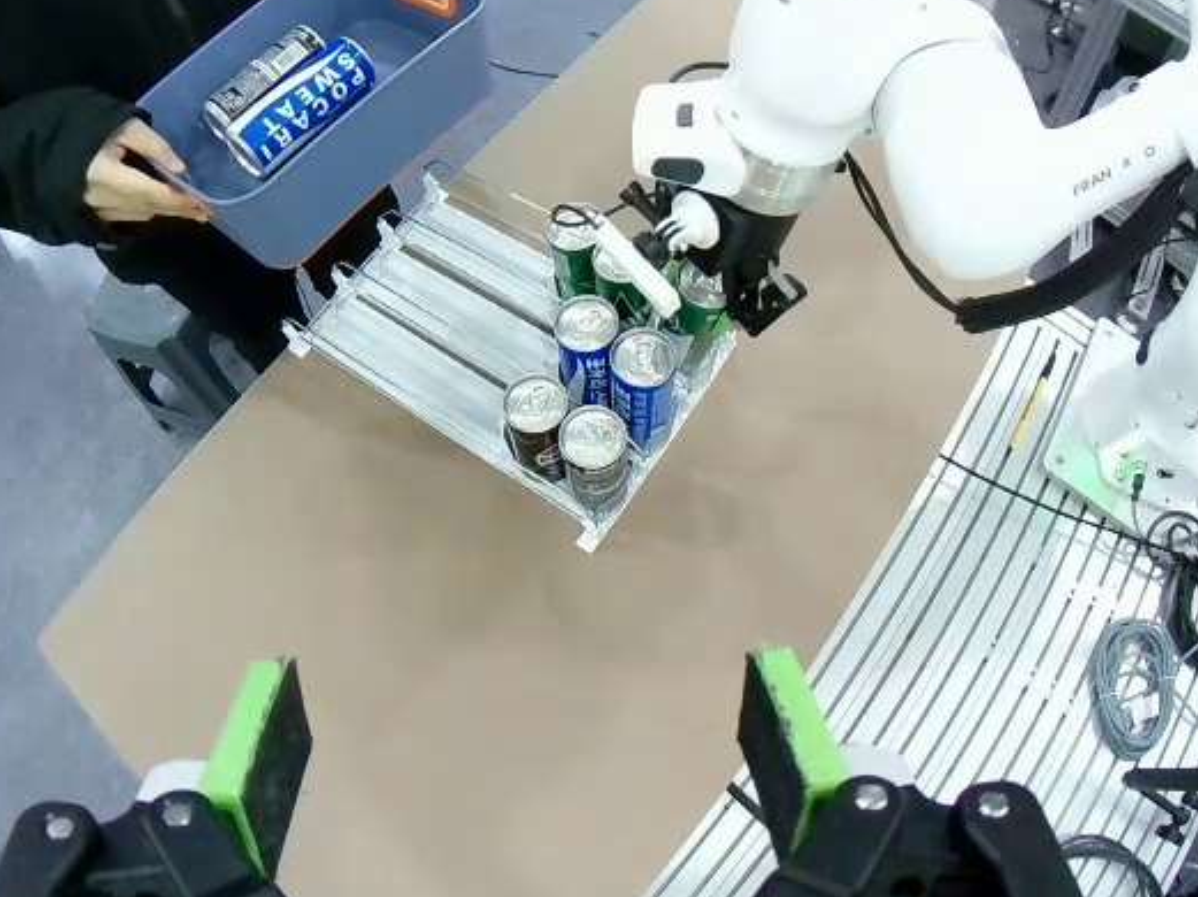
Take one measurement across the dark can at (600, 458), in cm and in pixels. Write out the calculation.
Actual size ~ 4.7 cm
Opposite edges: (564, 458), (626, 458)
Size in the image = 626 - 564 = 62 px
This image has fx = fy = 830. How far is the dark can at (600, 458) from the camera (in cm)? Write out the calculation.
Distance from the camera = focal length * actual size / size in the image = 830 * 4.7 / 62 = 62.9 cm
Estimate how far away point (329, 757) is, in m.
0.659
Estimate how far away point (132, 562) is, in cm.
75.5
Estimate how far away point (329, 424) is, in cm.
79.3
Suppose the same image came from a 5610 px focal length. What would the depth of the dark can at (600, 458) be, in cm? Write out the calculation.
Distance from the camera = focal length * actual size / size in the image = 5610 * 4.7 / 62 = 425.3 cm
